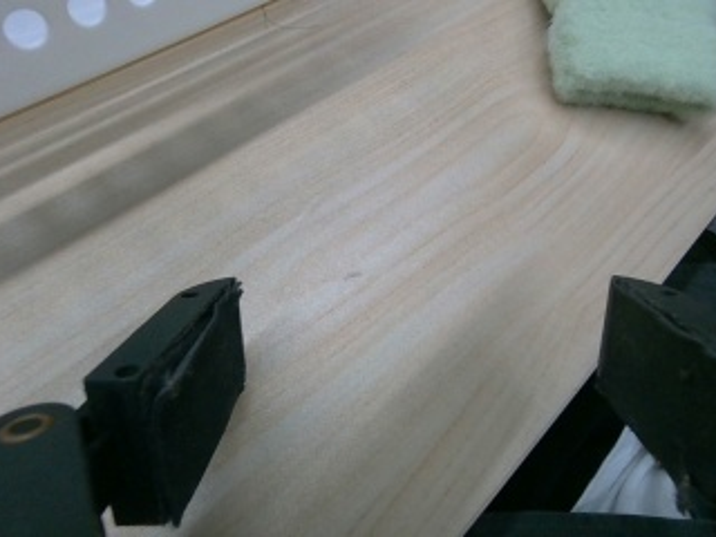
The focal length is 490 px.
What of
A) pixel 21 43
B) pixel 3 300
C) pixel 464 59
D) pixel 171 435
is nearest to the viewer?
pixel 171 435

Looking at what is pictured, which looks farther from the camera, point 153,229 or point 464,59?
point 464,59

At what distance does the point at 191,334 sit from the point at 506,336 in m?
0.074

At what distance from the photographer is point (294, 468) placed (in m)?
0.099

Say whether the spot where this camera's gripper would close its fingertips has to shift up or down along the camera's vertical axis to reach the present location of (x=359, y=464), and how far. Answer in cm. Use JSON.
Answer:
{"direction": "down", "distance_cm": 3.3}

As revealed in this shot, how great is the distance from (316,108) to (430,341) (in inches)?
3.02

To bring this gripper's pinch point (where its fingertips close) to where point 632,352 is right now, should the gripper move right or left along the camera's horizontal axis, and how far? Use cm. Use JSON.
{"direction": "right", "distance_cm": 3.1}

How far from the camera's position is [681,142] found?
0.152 m

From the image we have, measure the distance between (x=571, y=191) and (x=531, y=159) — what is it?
0.015 metres

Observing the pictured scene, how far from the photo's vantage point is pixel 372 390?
4.23 inches

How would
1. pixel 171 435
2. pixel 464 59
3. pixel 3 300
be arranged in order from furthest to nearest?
pixel 464 59
pixel 3 300
pixel 171 435

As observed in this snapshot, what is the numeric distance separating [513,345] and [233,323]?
0.217 ft

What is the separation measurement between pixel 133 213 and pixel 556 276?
0.356 feet

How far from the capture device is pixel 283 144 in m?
0.137

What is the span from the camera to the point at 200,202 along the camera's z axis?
126 millimetres

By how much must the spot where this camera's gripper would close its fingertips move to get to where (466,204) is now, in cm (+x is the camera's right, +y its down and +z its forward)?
(1.4, -2.5, 2.0)

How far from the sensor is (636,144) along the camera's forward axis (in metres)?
0.149

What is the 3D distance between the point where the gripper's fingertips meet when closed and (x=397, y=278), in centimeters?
1.1

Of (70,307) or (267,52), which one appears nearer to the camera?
(70,307)

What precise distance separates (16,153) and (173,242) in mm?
49

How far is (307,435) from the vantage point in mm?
102

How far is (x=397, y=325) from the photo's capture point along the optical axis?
4.53 inches

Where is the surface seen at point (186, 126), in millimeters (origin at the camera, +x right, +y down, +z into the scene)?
(-47, -39, 137)

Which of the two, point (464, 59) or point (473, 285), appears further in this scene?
point (464, 59)

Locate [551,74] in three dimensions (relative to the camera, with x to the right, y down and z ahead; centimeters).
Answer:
(6.5, -6.5, 16.0)

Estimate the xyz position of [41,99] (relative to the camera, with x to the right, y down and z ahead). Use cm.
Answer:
(-8.7, -4.7, 13.9)

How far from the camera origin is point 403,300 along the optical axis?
0.118 meters
